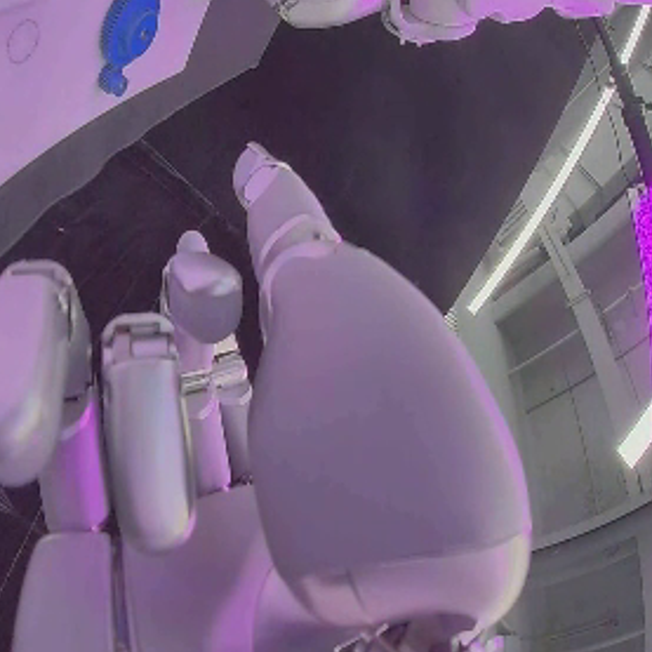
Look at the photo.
Prompt: Is the spot at (161, 161) in front of the spot at (544, 361), as seen from the camera?
Response: yes

Prompt: How far does the spot at (431, 173) sit from the spot at (544, 361)?
Response: 210.3 centimeters

Prompt: Estimate the distance between the camera and the spot at (431, 173).
Response: 110.0 centimeters

Prompt: Please tell me the depth of the spot at (156, 161) as seen from the camera.
Response: 69.6 centimeters

